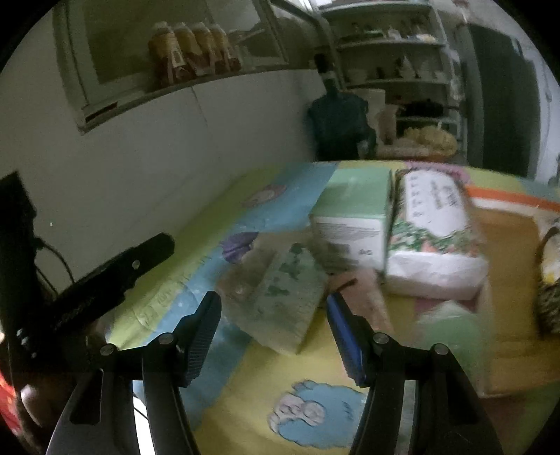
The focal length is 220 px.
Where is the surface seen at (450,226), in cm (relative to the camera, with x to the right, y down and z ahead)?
(12.8, -0.9, 11.9)

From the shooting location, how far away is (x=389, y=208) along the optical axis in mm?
156

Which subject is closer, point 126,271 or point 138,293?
point 126,271

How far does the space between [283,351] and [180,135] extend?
41.1cm

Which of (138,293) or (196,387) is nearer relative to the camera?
(196,387)

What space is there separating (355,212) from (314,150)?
0.863 m

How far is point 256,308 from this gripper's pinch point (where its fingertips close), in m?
0.019

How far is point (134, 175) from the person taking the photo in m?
0.293

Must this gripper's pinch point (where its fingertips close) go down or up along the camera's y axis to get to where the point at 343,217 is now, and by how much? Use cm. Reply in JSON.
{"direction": "up", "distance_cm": 5.2}

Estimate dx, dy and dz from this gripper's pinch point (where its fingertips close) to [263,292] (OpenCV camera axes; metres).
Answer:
(-0.010, 0.000, 0.014)

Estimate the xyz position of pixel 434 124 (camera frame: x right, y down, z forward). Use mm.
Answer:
(1326, -949, 1242)

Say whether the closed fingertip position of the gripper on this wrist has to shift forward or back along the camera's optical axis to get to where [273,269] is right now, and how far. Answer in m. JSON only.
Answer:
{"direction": "forward", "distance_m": 0.025}

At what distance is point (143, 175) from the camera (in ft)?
1.012

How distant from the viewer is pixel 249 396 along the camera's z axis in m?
0.133

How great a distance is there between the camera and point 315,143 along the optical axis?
93.1cm

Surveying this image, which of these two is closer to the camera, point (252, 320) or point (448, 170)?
point (252, 320)

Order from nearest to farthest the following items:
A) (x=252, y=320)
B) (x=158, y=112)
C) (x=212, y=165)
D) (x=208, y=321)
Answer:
(x=208, y=321) < (x=252, y=320) < (x=158, y=112) < (x=212, y=165)

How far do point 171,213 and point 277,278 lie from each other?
0.303m

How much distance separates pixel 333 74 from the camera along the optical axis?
2.296ft

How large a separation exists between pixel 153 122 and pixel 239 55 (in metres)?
0.370

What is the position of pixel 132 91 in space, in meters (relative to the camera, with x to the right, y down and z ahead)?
(-0.303, -0.308, 0.296)

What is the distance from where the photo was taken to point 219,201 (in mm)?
437

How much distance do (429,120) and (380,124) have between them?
0.721 metres

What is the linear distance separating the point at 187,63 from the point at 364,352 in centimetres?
54.3

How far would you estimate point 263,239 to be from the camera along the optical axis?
220 millimetres

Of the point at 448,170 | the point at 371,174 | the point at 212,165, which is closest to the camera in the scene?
the point at 371,174

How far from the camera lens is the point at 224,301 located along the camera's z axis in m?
0.179
